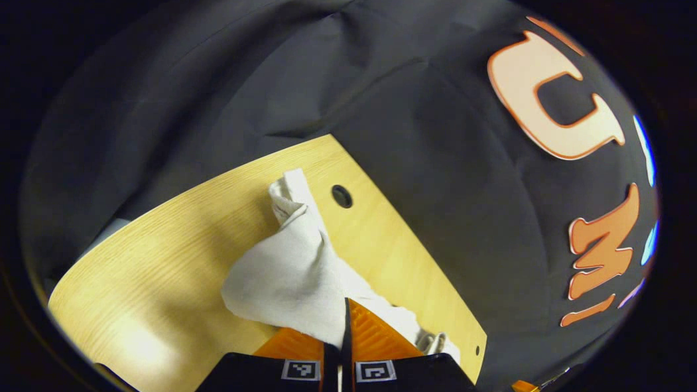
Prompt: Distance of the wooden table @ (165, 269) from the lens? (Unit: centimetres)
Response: 13.8 cm

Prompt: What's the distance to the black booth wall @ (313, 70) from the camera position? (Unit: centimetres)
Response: 33.1 cm

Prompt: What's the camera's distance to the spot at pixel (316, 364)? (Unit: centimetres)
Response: 5.4 cm

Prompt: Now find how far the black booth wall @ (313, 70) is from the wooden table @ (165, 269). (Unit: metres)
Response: 0.414 m

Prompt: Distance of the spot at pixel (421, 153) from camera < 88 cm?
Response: Yep

